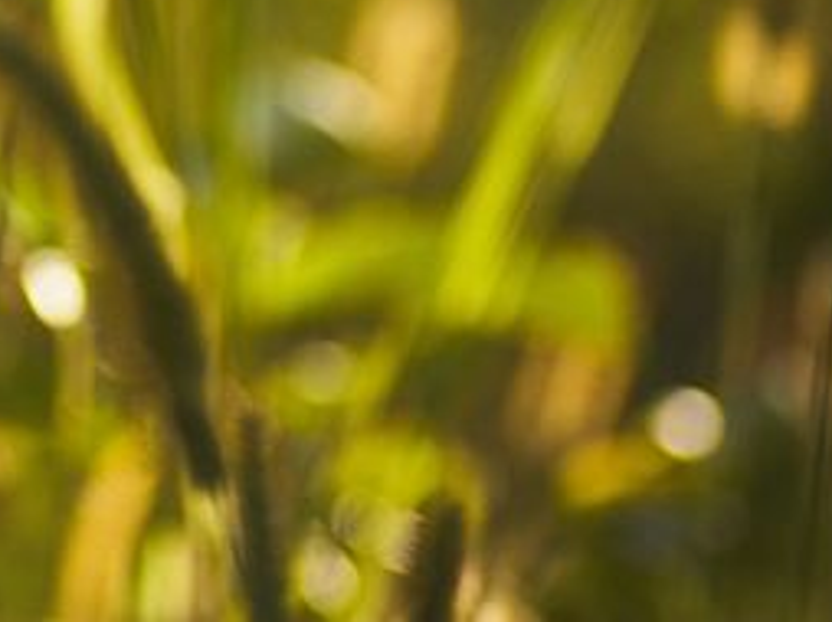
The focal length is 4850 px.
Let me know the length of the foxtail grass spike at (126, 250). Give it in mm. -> Somewhere around 76 mm.
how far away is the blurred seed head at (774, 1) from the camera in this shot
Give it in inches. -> I'd estimate 33 in.
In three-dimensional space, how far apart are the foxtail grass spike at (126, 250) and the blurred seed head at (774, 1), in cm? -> 17 cm or so.
